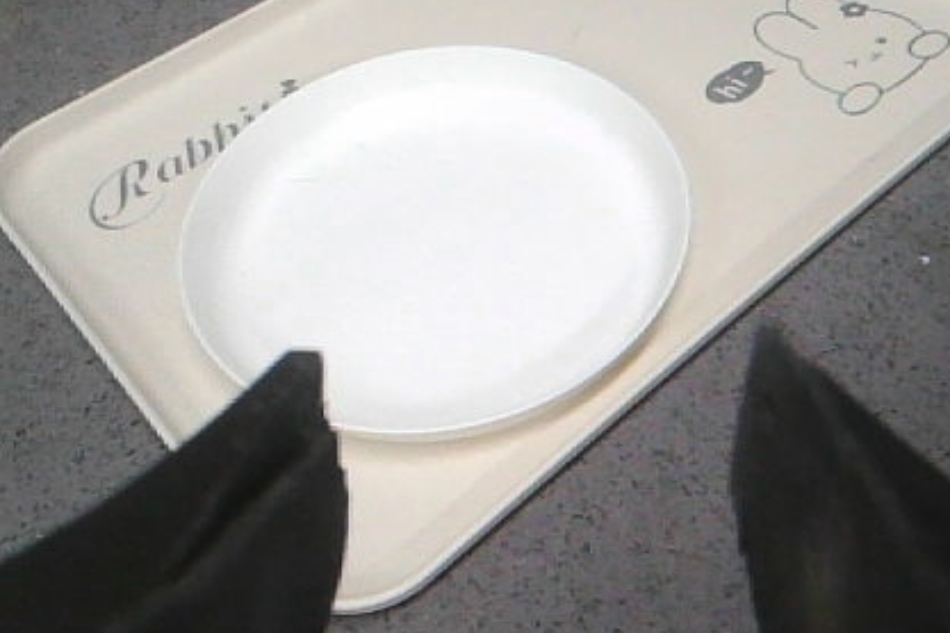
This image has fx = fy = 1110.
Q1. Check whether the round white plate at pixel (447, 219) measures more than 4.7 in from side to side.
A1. yes

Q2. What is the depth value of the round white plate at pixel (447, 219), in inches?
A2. 16.5 in

